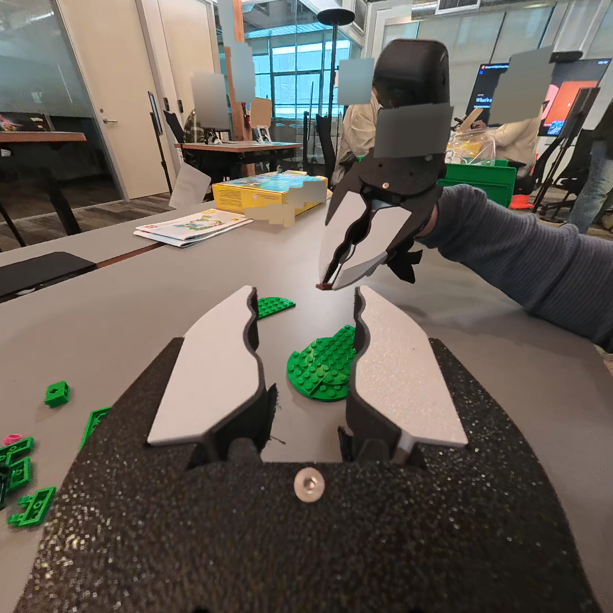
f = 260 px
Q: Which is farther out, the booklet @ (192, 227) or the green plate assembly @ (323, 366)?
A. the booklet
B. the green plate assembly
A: A. the booklet
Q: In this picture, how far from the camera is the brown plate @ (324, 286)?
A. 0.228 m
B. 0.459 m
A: A. 0.228 m
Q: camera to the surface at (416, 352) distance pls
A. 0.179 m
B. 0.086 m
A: B. 0.086 m
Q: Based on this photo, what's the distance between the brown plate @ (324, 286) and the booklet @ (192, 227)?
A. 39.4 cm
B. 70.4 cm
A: A. 39.4 cm
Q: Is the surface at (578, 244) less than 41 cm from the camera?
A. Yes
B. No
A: A. Yes
